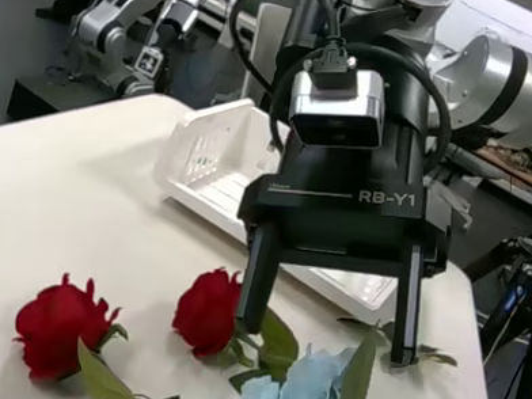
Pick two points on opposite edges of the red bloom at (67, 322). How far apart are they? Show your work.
Actual size ≈ 6.5 cm
Endpoints: (25, 361), (92, 300)
Size in the image = sqrt((92 - 25)^2 + (361 - 300)^2) = 91 px
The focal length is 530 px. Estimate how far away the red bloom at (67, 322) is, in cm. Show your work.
Depth = focal length * actual size / size in the image = 530 * 6.5 / 91 = 37.9 cm
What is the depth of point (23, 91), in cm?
230.6
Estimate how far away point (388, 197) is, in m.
0.284
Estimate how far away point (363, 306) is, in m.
0.648
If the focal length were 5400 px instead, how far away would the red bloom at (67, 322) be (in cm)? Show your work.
Depth = focal length * actual size / size in the image = 5400 * 6.5 / 91 = 385.7 cm
